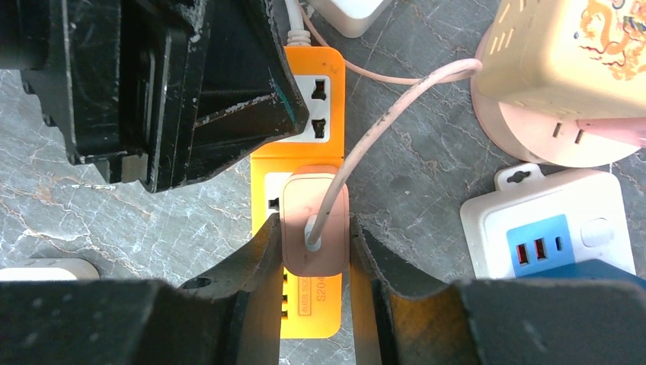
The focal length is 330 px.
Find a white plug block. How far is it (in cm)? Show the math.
Position in the image: (545, 223)
Endpoints: (545, 176), (548, 268)
Size in the image = sqrt((548 - 545)^2 + (268 - 176)^2) = 92 px
Physical size: about 5.2 cm
Distance = focal length * physical size / size in the image = 330 * 5.2 / 92 = 18.7 cm
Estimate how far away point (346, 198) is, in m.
0.132
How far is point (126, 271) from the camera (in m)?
0.212
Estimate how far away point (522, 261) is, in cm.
18.3
